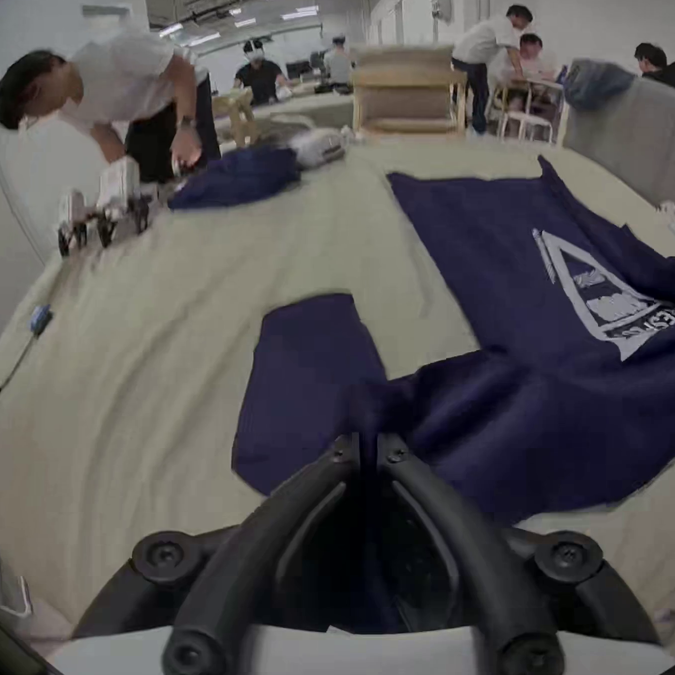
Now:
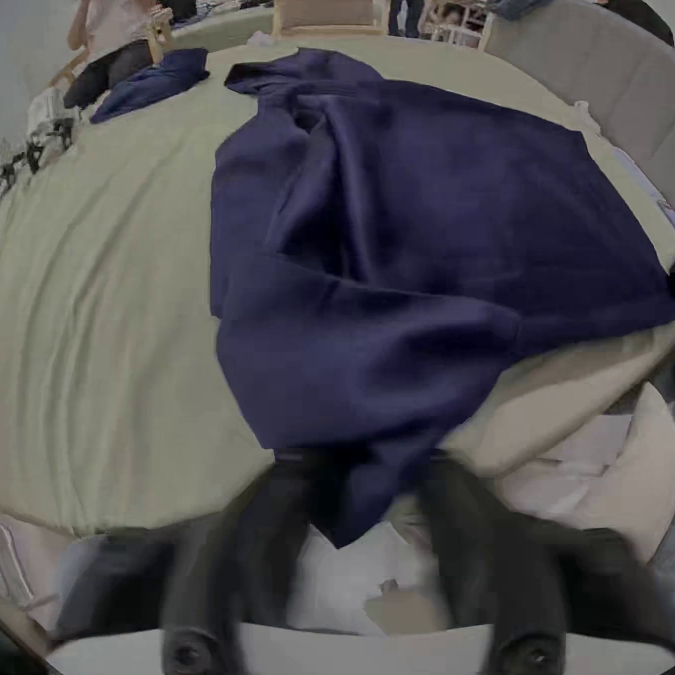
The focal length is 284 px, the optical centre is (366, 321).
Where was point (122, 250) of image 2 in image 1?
[214, 429]
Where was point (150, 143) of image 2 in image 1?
[238, 266]
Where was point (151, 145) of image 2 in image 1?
[239, 270]
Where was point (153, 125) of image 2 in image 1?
[239, 236]
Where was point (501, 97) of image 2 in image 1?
[602, 215]
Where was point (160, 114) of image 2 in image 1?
[247, 221]
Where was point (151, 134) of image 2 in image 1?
[238, 250]
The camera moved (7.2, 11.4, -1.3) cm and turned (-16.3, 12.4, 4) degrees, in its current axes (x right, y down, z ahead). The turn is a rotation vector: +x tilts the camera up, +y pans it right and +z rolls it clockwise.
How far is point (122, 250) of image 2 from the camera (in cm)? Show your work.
In image 1: (214, 429)
Lens distortion: too large to triangulate
Depth ≈ 20.7 cm
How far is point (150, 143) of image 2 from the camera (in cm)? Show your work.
In image 1: (238, 266)
Lens distortion: too large to triangulate
Depth ≈ 28.1 cm
